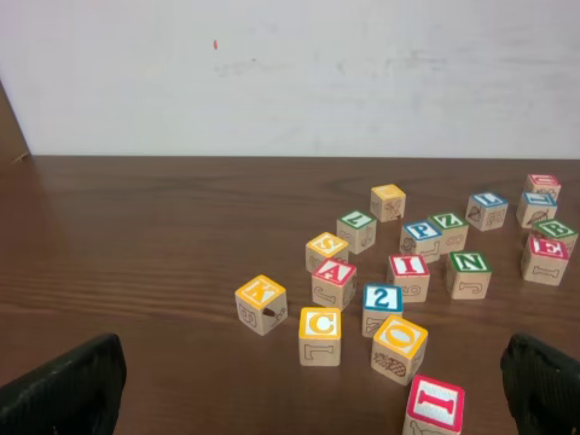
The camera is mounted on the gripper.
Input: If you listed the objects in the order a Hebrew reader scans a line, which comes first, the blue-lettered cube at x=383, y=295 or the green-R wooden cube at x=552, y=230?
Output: The green-R wooden cube.
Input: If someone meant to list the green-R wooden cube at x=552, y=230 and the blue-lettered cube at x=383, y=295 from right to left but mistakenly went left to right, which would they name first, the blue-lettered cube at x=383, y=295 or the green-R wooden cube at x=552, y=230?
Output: The blue-lettered cube.
